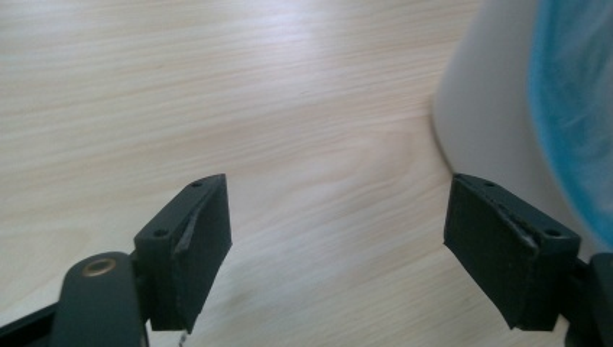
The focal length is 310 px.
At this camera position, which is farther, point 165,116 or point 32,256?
point 165,116

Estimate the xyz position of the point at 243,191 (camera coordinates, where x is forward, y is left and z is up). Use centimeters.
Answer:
(16.1, 3.2, -0.9)

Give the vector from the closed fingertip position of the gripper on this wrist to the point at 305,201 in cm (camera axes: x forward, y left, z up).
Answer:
(4.9, 1.0, -0.7)

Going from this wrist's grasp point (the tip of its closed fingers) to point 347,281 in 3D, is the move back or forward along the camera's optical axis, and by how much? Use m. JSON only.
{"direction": "forward", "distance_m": 0.032}

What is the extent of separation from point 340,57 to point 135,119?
136 mm

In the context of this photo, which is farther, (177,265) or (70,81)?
(70,81)

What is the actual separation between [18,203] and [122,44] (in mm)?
113

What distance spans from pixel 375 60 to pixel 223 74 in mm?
104

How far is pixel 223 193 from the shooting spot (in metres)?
0.099

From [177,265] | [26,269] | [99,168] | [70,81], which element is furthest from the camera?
[70,81]

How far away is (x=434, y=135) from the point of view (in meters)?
0.193

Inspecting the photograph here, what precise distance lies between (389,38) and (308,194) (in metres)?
0.144

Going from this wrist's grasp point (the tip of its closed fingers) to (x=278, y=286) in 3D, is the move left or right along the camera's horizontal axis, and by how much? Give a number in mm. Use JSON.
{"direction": "left", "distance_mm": 22}

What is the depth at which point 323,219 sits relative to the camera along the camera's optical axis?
0.159 m

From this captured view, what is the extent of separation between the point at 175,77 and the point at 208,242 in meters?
0.144

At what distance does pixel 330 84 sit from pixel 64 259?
16.8 centimetres

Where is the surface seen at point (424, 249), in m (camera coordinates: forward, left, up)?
(0.157, -0.059, -0.038)

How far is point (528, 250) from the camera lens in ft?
0.222

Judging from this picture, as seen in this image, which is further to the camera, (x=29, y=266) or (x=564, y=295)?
(x=29, y=266)

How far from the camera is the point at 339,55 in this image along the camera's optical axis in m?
0.217

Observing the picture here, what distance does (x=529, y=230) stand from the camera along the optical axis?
0.070 meters

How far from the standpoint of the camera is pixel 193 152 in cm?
16.8

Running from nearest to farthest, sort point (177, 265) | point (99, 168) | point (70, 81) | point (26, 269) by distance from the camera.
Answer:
point (177, 265) < point (26, 269) < point (99, 168) < point (70, 81)

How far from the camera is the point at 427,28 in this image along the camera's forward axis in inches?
9.62

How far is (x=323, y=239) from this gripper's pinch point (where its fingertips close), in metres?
0.047

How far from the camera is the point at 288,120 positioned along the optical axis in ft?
0.609

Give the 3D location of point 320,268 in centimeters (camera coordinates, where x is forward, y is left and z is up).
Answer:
(14.7, -0.6, -4.4)
